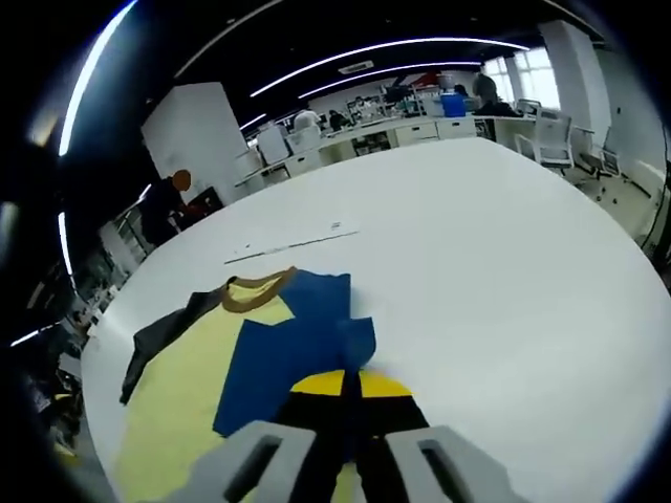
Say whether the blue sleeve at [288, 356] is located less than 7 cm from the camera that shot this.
No
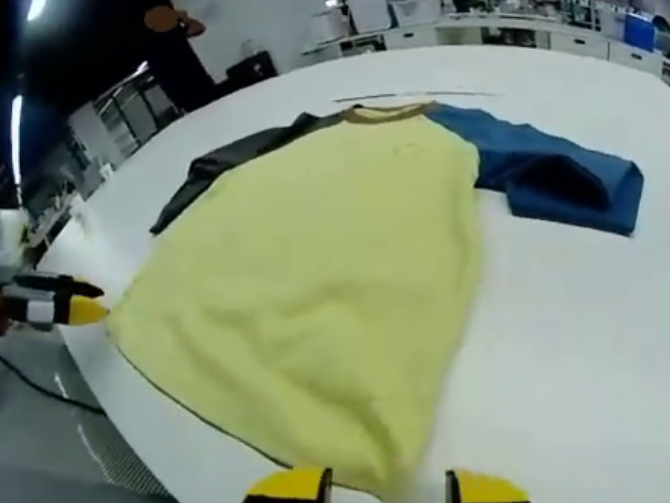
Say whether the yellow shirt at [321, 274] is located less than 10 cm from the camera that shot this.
No
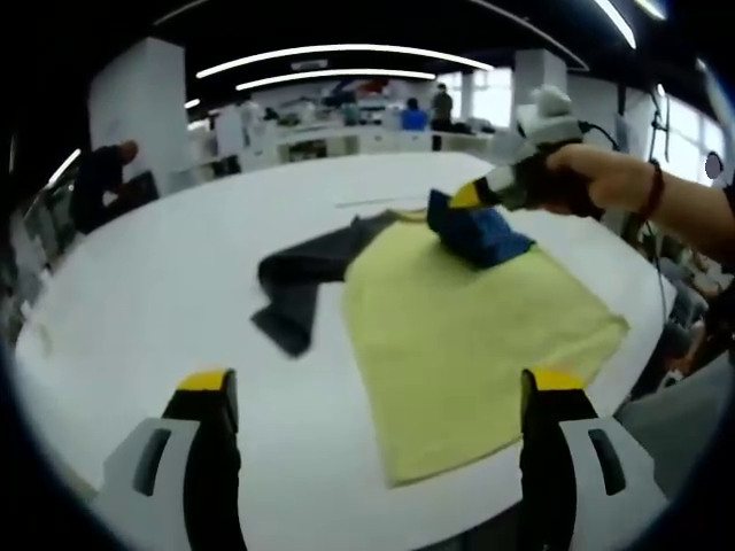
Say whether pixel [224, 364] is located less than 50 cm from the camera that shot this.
Yes
